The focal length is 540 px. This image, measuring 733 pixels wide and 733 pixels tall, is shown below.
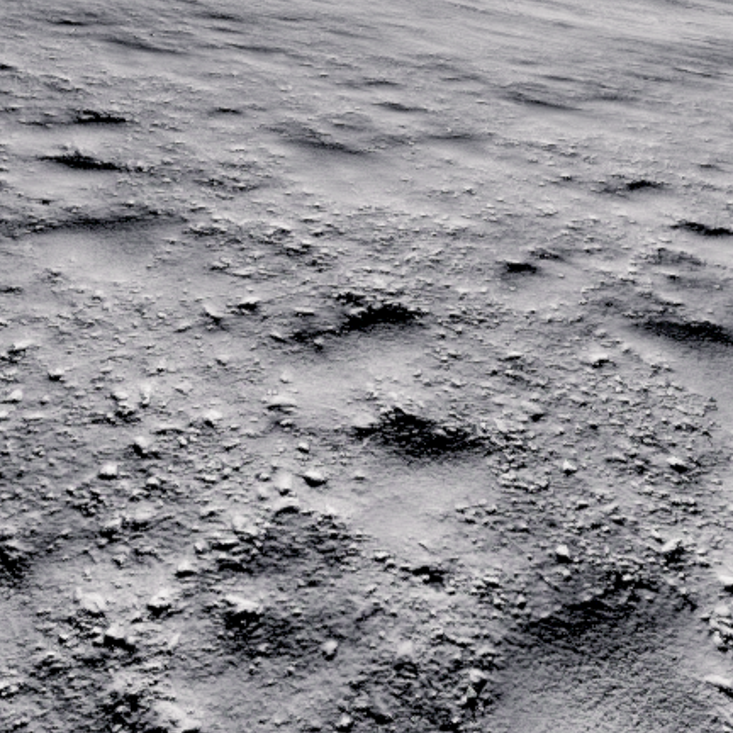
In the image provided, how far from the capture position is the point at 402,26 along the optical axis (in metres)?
11.6

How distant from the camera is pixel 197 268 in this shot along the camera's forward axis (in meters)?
3.88

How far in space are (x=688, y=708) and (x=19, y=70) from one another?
838cm

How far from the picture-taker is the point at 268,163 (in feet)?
17.7

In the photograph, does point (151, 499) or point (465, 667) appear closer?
point (465, 667)

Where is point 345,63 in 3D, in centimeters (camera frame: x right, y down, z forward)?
(-33, -479, 860)

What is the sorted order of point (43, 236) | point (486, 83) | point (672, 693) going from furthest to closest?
point (486, 83) > point (43, 236) > point (672, 693)

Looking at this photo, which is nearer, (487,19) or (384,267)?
(384,267)

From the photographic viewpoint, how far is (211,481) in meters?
2.57

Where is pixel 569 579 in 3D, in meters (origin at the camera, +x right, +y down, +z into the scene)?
(0.89, 0.93, 2.35)

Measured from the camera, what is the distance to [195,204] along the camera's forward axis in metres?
4.61

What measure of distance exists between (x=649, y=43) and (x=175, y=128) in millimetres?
13781

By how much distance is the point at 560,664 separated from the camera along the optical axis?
2.09 metres

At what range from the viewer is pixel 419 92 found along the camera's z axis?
7899mm

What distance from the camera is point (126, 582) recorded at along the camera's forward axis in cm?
218

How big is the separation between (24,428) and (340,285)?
2.09 meters

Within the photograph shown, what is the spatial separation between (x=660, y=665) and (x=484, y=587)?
0.72 metres

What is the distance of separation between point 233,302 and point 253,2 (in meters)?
10.7

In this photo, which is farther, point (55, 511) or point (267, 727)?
point (55, 511)

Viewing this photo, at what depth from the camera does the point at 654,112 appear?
27.5 feet

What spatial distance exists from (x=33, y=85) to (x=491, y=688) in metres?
7.32

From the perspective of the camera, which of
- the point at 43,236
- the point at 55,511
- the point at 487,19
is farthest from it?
the point at 487,19

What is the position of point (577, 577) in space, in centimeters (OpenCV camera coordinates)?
(93, 93, 236)
